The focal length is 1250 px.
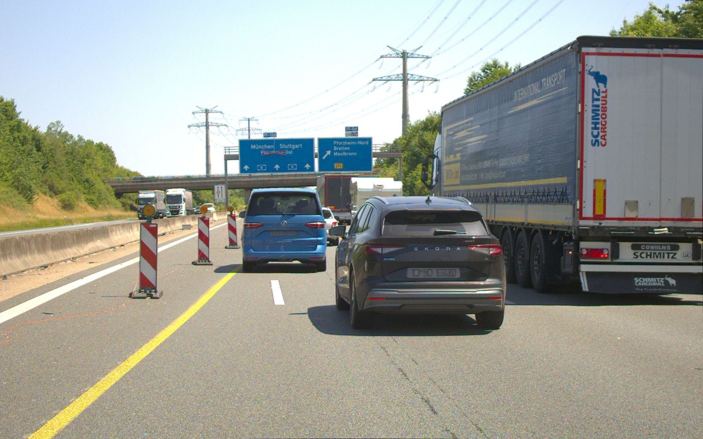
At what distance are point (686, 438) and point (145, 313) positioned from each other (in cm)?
1004

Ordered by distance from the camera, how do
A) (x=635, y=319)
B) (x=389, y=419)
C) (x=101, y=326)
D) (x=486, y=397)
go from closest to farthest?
(x=389, y=419) < (x=486, y=397) < (x=101, y=326) < (x=635, y=319)

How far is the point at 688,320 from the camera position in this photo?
16.5 metres

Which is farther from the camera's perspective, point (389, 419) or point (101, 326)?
point (101, 326)

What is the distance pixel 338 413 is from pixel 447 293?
5.03 meters

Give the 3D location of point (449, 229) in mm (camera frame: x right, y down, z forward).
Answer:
(1113, 161, 13955)

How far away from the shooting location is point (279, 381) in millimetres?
10693

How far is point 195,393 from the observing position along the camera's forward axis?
9925 mm

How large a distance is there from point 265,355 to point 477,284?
2.71 m

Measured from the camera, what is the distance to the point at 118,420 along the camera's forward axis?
28.8ft

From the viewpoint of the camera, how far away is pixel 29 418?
871 cm

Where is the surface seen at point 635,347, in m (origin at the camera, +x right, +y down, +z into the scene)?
(3.03, 1.40, 13.29)

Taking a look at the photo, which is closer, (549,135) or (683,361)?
(683,361)

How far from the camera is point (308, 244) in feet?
89.3

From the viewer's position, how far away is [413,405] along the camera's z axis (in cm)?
941

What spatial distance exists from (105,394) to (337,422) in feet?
7.05

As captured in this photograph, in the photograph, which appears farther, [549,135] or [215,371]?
[549,135]

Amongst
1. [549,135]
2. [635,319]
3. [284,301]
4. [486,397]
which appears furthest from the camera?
[549,135]

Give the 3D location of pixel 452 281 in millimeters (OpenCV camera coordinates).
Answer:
(1150, 732, 13939)

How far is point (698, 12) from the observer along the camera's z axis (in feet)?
189

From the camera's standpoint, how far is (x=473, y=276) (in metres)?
13.8

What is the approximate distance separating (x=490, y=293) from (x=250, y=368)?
11.4 ft

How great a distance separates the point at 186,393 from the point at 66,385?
1.12 meters
